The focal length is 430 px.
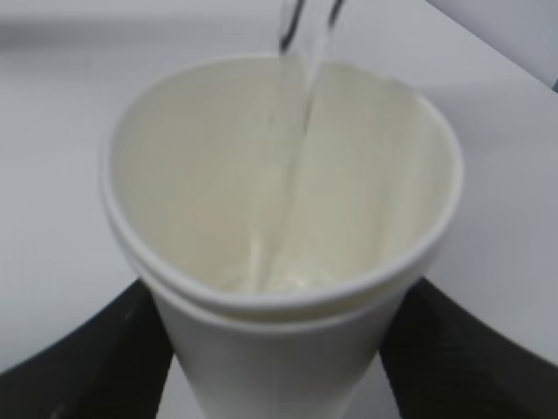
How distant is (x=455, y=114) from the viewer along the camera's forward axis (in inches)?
14.49

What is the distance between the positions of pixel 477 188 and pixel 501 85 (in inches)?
7.13

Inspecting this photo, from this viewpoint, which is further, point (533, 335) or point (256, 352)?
point (533, 335)

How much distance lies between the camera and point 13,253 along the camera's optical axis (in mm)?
215

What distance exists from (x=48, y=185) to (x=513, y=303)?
0.27 meters

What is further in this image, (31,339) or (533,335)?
(533,335)

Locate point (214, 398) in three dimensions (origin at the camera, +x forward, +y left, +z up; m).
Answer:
(0.104, 0.016, -0.049)

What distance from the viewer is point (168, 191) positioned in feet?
0.36

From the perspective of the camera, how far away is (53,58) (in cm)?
37.8

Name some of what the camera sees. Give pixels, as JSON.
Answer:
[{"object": "paper cup", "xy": [279, 262]}]

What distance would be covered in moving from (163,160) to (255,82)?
0.03m

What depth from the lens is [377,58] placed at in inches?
17.41

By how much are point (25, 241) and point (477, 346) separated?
0.723 ft

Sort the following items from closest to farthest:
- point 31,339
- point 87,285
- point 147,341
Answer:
point 147,341
point 31,339
point 87,285

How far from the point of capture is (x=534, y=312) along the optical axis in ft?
0.72

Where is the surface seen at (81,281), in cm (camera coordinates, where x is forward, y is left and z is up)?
(20.7, 9.6, -4.2)

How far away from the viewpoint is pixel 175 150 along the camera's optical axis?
0.11 meters

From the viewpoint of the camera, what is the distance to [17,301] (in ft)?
0.64
